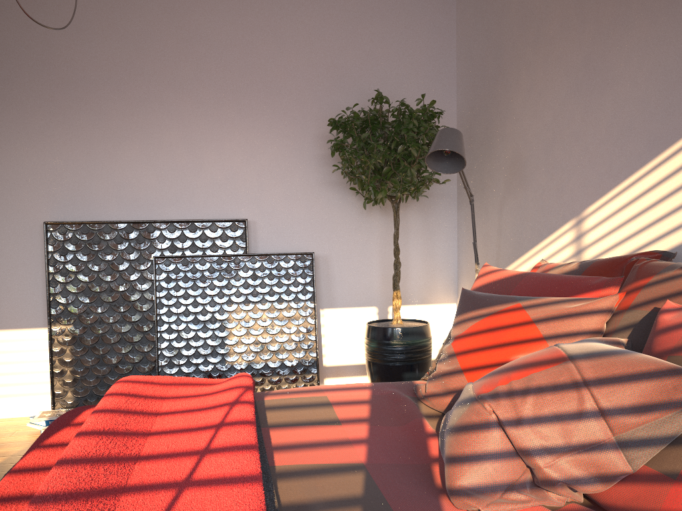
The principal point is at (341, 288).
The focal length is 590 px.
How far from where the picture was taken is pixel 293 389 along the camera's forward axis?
2.16 m

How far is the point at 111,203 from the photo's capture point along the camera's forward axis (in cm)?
380

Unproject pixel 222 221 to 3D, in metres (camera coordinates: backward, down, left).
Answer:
(-3.85, -0.44, 0.77)

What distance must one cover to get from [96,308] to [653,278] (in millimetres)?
3140

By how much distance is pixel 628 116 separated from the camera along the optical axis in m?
2.41

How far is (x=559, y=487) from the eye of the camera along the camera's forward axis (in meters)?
1.24

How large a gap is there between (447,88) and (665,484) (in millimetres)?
3521

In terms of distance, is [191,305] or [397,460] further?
[191,305]

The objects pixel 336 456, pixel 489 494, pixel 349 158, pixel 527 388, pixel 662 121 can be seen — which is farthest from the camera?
pixel 349 158

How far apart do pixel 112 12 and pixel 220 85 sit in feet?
2.56

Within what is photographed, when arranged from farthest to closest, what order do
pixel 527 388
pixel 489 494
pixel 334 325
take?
pixel 334 325
pixel 527 388
pixel 489 494

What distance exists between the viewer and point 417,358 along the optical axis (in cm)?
367

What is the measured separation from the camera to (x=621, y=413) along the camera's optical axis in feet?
3.94

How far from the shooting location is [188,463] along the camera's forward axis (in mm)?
1341

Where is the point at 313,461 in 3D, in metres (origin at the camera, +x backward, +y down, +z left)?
(-1.48, 0.44, 0.07)

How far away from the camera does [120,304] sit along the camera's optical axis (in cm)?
375

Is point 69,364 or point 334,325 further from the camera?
point 334,325

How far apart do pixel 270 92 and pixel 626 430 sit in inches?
131

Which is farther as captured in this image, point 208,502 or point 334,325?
point 334,325

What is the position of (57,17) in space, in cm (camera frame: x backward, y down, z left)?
(-366, -168, 176)

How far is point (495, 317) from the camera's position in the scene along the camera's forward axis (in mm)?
2036

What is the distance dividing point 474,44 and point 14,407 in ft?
12.4

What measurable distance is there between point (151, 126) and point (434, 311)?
2.30 metres
